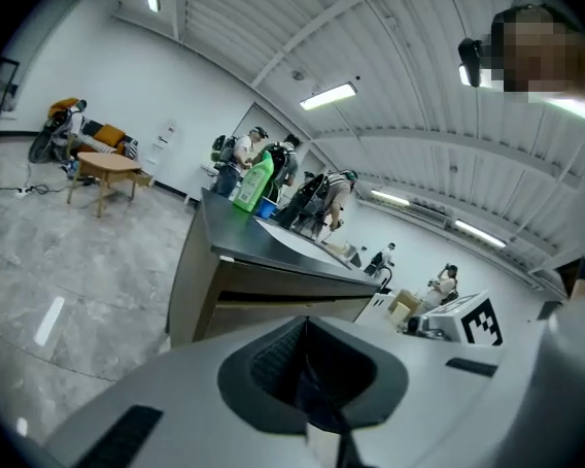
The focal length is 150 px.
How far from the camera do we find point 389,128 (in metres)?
2.10

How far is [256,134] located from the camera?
2091 millimetres

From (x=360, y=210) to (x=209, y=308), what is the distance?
221.16 inches

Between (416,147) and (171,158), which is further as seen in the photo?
(171,158)

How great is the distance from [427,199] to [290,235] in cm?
383.8

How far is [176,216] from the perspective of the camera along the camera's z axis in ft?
6.49

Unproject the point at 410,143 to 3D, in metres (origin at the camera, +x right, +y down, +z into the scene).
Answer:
(2.029, -1.609, 2.096)

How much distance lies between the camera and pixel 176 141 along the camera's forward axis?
2.41 m

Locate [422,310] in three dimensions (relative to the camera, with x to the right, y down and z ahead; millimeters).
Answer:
(2469, 1451, 2204)

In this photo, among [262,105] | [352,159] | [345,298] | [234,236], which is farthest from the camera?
[352,159]

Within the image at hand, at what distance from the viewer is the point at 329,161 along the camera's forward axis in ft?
14.66

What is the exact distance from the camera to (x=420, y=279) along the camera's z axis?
3.26 m

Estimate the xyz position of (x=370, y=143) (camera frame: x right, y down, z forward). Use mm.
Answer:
(1608, -1920, 2811)

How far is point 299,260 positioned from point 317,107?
11.587ft

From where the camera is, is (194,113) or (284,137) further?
(284,137)

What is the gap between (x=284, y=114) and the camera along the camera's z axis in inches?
124.96

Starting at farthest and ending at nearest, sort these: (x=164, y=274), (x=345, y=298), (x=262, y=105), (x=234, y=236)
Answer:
(x=262, y=105), (x=164, y=274), (x=345, y=298), (x=234, y=236)

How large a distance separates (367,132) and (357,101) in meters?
0.63

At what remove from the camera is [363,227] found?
16.174 feet

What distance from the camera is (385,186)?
145.15 inches

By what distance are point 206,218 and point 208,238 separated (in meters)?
0.09

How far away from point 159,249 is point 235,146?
1624 mm

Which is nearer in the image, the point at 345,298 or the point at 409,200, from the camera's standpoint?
the point at 345,298
